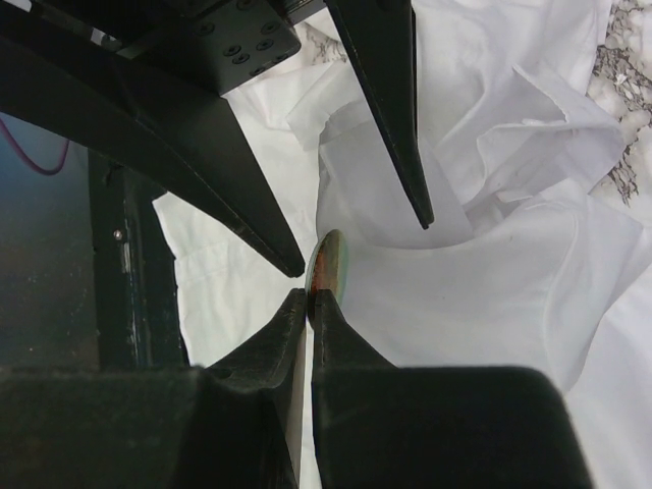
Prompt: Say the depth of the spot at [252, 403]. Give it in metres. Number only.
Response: 0.043

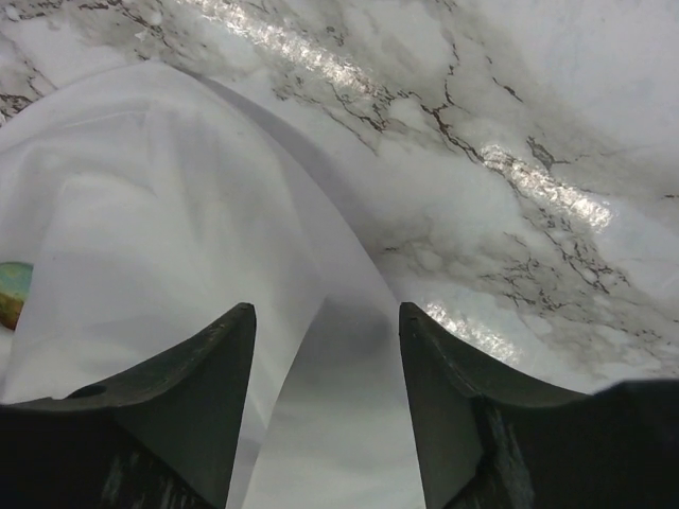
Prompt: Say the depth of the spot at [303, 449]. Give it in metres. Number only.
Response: 0.179

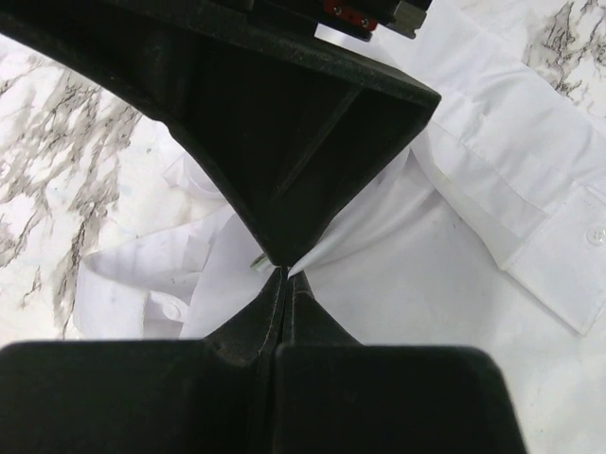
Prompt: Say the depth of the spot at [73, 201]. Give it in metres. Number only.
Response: 0.306

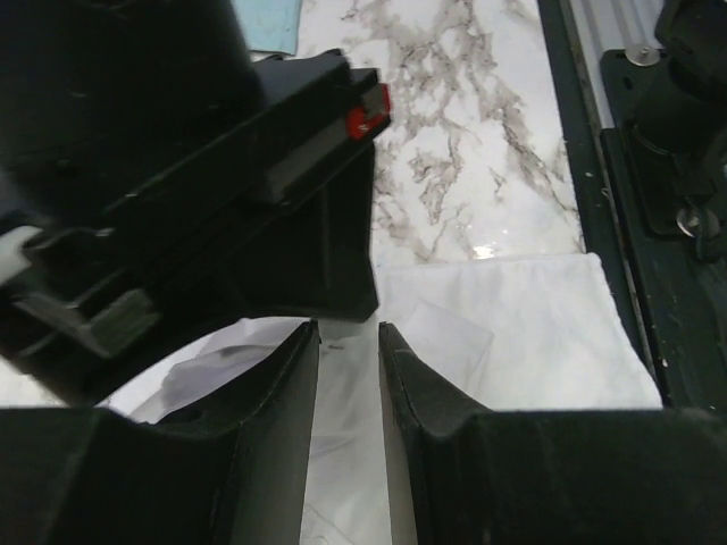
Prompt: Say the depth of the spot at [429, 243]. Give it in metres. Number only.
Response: 0.340

